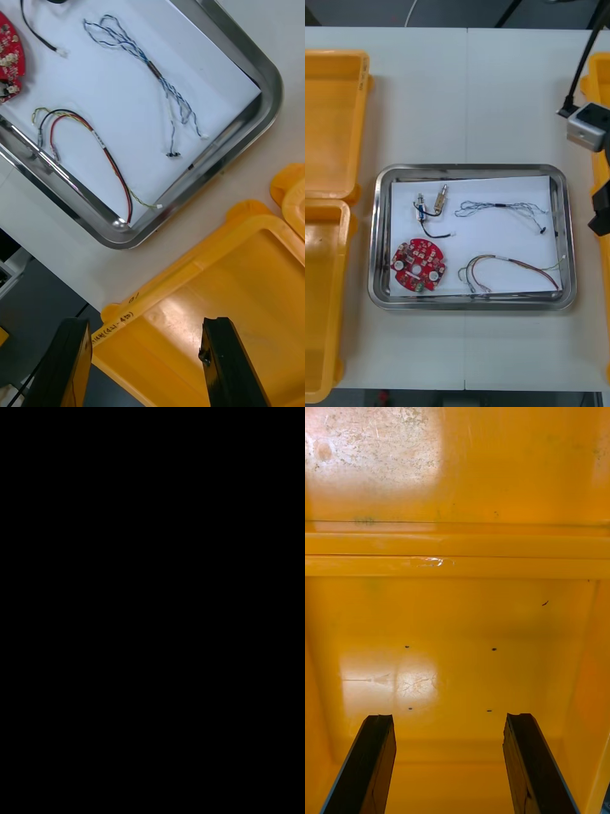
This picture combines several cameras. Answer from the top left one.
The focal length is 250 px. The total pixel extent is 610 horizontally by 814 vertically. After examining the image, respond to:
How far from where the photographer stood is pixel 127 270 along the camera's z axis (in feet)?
1.18

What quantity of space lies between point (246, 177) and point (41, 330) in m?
1.52

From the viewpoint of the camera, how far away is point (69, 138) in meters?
0.30

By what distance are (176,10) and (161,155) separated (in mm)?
140

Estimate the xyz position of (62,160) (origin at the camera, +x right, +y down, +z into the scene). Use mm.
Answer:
(-106, -53, 313)

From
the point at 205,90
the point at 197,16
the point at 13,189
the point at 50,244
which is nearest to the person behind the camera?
the point at 197,16

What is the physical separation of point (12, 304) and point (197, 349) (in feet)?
4.36

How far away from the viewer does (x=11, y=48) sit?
0.861 ft

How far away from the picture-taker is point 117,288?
1.229ft

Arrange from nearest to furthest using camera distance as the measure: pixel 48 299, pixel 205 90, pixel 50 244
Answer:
pixel 205 90 < pixel 50 244 < pixel 48 299

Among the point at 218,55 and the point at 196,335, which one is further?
the point at 196,335

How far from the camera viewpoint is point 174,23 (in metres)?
0.24

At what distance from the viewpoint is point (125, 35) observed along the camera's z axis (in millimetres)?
253

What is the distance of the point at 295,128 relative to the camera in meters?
0.26

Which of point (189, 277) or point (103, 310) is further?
point (103, 310)

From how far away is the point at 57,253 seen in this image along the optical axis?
1.224ft

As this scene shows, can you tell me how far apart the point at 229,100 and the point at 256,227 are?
131 millimetres

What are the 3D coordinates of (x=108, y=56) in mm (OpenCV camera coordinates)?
(-41, -154, 262)

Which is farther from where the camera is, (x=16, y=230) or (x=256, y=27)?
(x=16, y=230)

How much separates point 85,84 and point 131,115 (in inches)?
2.44

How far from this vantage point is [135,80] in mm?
266

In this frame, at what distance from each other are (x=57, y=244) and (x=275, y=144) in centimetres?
31.4

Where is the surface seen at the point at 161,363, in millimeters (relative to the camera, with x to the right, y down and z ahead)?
(23, 260, 403)
